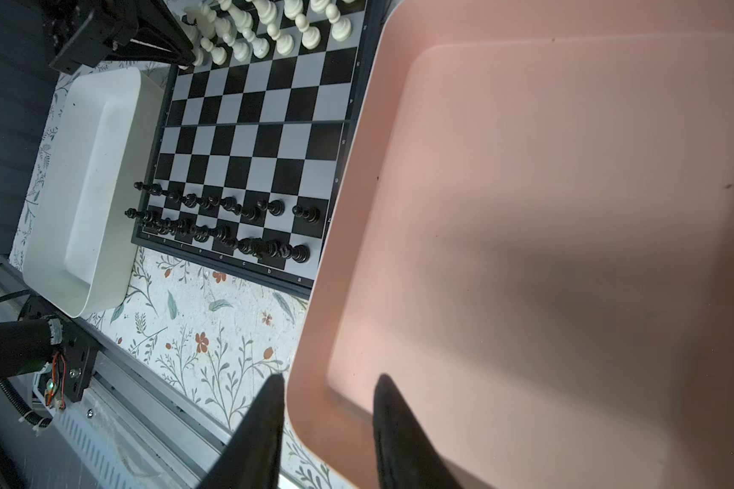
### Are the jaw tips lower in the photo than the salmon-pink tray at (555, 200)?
Yes.

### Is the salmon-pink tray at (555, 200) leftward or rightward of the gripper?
Right, as far as I can tell.

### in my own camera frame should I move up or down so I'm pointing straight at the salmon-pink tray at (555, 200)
Up.

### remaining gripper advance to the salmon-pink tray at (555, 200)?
Close to 8.7 cm.

